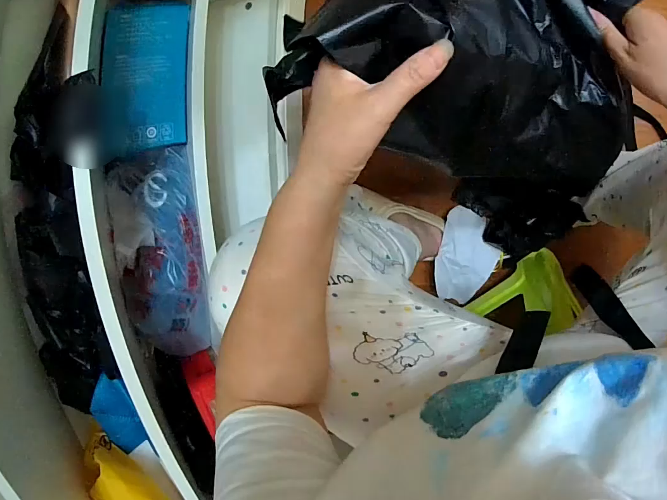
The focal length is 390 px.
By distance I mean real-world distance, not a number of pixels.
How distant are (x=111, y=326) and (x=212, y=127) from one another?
17.49 inches

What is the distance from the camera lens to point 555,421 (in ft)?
0.63

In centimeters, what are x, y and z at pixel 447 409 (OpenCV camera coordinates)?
(7.6, 11.3, 25.0)

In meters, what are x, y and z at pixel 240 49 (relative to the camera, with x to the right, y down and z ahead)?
(-0.186, -0.350, 0.620)

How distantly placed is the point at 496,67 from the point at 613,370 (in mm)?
220

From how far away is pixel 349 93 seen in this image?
217mm

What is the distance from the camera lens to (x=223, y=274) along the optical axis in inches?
13.80

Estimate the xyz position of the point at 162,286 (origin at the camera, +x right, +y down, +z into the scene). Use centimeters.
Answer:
(-24.2, 4.9, 50.7)

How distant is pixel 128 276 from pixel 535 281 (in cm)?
62.4

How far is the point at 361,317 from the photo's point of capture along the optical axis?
0.35 m

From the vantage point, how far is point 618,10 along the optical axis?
0.669ft

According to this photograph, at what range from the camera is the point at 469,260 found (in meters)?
0.69

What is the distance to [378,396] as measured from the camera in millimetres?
349

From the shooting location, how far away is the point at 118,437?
41.8 centimetres

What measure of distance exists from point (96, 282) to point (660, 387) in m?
0.46

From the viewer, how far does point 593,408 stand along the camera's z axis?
0.19 m

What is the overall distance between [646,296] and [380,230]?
13.09 inches
